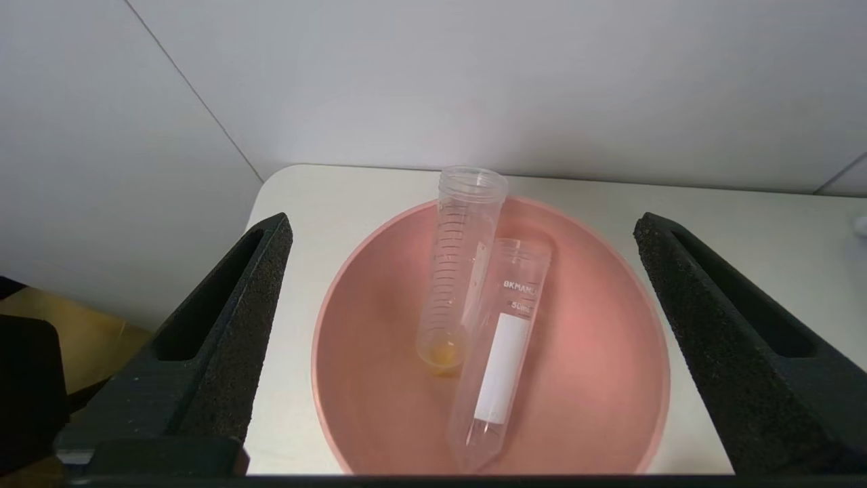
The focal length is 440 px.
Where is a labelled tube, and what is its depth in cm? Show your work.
Pixel: (498, 358)
Endpoints: (472, 350), (522, 362)
Apparent size = √((522 − 472)² + (362 − 350)²) = 51 px
Physical size ≈ 2.5 cm
Depth = focal length × physical size ÷ apparent size = 440 × 2.5 ÷ 51 = 21.6 cm
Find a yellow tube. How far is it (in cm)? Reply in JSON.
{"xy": [456, 270], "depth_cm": 24.6}
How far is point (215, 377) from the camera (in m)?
0.08
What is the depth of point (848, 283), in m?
0.26
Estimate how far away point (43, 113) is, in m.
0.28
